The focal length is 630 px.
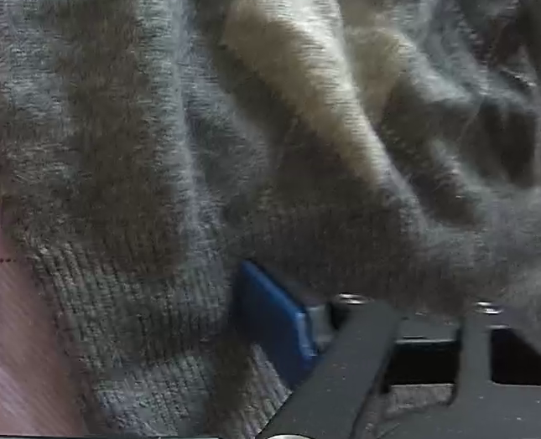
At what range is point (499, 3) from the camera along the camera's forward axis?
7.22 inches

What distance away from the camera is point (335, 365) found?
85 mm

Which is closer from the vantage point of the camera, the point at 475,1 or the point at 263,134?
the point at 263,134

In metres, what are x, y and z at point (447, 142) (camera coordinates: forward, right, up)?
(0.164, 0.049, 0.019)

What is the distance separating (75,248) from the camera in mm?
126

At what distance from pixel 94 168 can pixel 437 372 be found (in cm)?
8.1

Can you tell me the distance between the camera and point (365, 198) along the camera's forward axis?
0.151m

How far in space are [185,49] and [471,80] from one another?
0.085 meters

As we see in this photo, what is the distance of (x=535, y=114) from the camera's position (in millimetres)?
180

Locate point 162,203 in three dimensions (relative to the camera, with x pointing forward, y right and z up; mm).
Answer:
(132, -23, 3)

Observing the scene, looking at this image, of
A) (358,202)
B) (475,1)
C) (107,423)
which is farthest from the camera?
(475,1)

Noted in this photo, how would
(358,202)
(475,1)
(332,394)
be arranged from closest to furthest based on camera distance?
(332,394)
(358,202)
(475,1)

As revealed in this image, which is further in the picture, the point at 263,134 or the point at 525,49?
the point at 525,49

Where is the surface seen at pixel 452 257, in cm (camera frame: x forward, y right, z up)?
(15.6, 4.7, -1.1)

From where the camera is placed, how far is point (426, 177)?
16.0cm

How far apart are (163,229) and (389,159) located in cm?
6.2

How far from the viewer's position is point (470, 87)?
17.2 centimetres

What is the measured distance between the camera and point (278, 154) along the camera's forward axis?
0.477 feet

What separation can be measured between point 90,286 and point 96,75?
4.7 centimetres

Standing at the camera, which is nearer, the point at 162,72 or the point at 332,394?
the point at 332,394

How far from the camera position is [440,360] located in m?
0.095

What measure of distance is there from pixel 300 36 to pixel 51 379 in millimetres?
100

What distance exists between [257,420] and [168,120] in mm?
72
